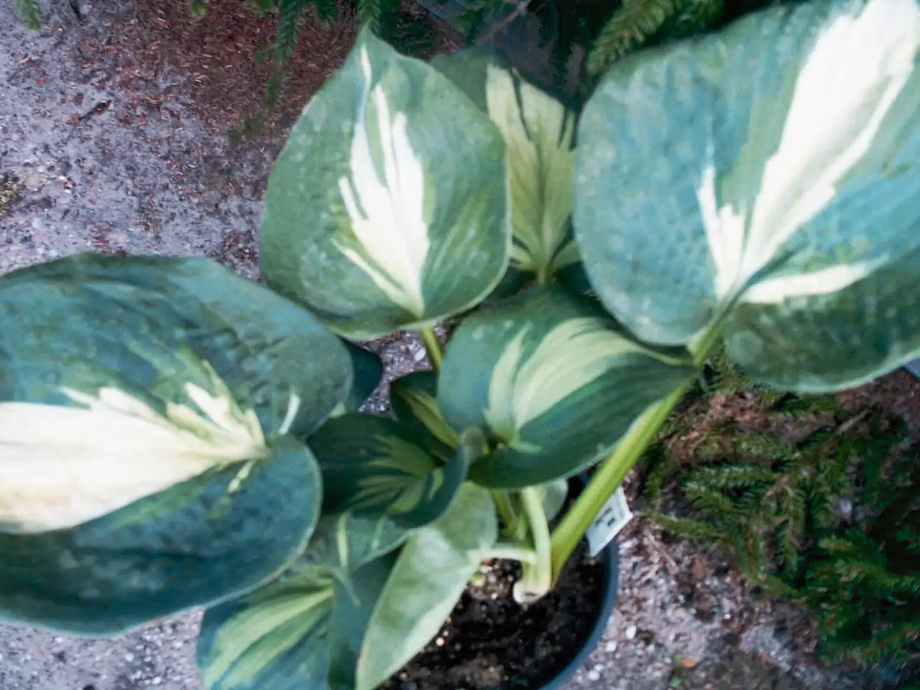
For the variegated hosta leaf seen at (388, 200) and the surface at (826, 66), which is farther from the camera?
the variegated hosta leaf seen at (388, 200)
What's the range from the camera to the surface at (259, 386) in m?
0.550 m
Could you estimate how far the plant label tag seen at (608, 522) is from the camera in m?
0.669 m
